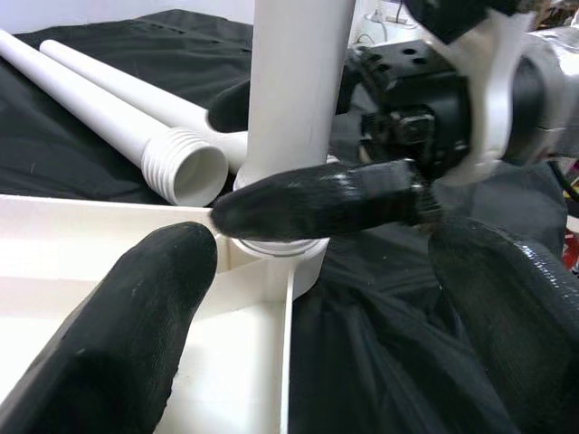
the spot at <372, 273> z-depth: 20.3 cm
farther one between the spot at <483, 116> and the spot at <183, 326>: the spot at <483, 116>
sensor-to-spot at <461, 209> distance: 26.4 cm
greater camera distance (the spot at <333, 272>, the spot at <548, 412>): the spot at <333, 272>
lens-to-spot at <316, 340> distance: 16.9 cm
